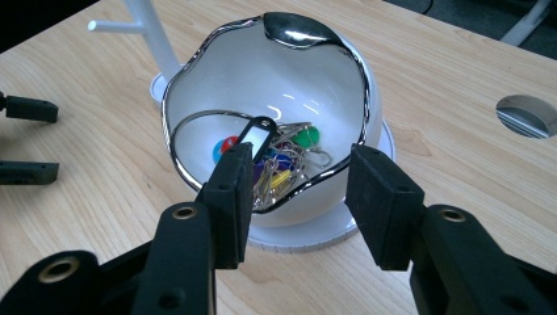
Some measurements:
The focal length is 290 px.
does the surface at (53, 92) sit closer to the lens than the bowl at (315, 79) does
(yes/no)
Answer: no
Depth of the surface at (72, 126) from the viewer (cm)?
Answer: approximately 29.8 cm
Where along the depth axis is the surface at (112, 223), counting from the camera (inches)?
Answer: approximately 9.3 in
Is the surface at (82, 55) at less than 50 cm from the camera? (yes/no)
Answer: yes
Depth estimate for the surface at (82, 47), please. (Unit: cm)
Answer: approximately 37.1 cm
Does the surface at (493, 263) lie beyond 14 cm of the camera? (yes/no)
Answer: no
